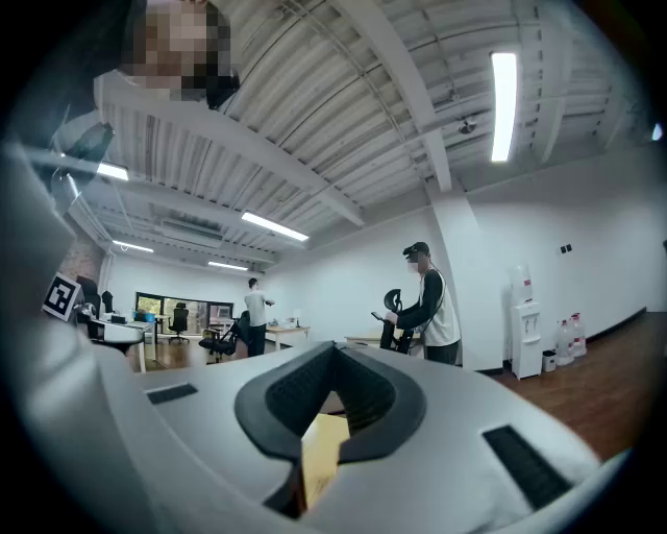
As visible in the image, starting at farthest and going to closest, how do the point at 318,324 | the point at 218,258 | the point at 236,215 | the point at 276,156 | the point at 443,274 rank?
the point at 218,258 → the point at 318,324 → the point at 236,215 → the point at 443,274 → the point at 276,156

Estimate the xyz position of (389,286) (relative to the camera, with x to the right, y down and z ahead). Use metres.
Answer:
(0.877, 0.379, 2.427)

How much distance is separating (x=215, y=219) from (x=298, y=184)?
1809 millimetres

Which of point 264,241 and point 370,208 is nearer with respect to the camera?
point 370,208

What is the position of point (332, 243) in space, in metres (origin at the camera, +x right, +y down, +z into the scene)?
(-0.035, -0.411, 3.332)

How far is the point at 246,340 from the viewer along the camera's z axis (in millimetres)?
2215

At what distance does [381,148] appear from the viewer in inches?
64.99

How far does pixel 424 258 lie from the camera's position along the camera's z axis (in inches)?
42.10

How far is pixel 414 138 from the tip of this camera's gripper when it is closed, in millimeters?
1735

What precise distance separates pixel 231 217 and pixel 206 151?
4.255ft

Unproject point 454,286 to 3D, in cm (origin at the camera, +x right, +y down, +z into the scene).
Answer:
(153.4, 30.1, 170.7)

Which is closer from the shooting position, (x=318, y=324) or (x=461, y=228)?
(x=461, y=228)

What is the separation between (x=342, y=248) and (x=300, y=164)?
5.855 feet

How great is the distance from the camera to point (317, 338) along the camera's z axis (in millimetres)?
3251

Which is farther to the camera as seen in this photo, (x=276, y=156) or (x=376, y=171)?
(x=376, y=171)

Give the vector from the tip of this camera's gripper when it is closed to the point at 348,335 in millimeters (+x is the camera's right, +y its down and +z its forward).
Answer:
(268, 1301, 2657)

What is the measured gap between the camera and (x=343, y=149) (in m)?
1.684

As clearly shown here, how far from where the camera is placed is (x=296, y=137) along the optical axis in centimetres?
147.1

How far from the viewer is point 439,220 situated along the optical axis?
6.353ft

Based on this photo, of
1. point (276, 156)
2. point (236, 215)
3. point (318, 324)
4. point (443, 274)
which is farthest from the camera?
point (318, 324)

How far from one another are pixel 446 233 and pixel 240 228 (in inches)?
137.92

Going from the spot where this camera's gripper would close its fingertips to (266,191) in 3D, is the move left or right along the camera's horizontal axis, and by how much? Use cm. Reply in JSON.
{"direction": "left", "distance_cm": 108.1}

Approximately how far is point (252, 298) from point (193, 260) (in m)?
3.169

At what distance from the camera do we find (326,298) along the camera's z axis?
10.635 ft

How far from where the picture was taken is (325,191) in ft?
6.733

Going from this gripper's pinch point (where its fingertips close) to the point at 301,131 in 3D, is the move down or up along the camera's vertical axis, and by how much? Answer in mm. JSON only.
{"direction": "up", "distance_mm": 1490}

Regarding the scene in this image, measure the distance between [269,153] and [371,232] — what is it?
79.44 inches
